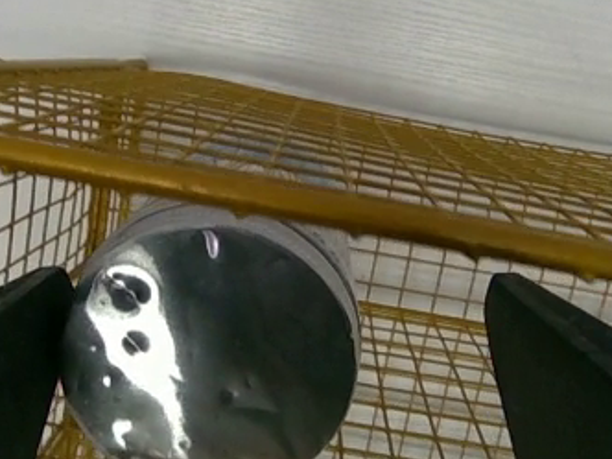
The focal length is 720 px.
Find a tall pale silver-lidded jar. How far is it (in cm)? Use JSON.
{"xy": [212, 353], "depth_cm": 13.0}
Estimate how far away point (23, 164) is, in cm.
8.1
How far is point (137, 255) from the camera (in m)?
0.129
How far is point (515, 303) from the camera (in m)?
0.131
